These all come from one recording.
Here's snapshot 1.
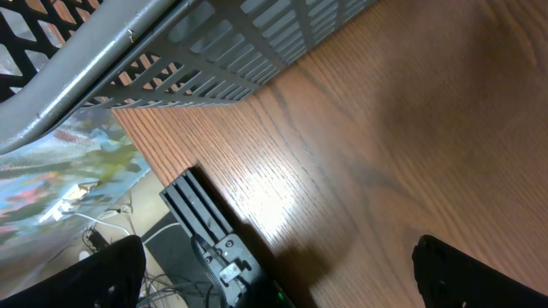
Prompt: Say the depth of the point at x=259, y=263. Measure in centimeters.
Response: It's roughly 34.7 cm from the lens.

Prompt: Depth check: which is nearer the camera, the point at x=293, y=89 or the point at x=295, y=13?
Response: That would be the point at x=295, y=13.

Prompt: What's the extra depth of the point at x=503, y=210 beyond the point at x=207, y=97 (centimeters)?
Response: I'd say 5.1 cm.

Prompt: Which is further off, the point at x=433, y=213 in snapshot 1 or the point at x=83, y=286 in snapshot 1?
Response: It's the point at x=433, y=213 in snapshot 1.

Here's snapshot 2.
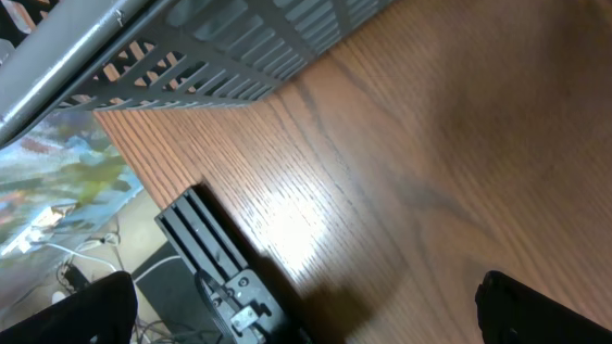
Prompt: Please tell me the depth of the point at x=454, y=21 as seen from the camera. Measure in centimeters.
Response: Depth: 32.2 cm.

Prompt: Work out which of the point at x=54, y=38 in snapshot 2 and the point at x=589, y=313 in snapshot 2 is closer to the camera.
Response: the point at x=54, y=38 in snapshot 2

